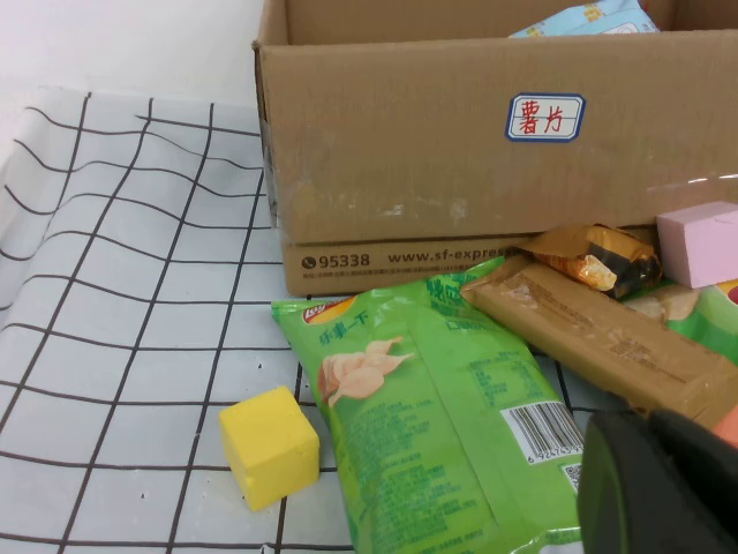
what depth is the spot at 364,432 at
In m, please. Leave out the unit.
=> 0.310
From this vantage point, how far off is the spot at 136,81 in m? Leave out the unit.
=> 0.576
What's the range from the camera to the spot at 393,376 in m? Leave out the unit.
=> 0.330
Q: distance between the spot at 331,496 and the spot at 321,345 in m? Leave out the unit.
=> 0.076
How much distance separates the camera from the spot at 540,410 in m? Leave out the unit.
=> 0.310
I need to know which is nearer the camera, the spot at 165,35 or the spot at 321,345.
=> spot at 321,345
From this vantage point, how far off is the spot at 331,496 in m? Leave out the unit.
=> 0.332
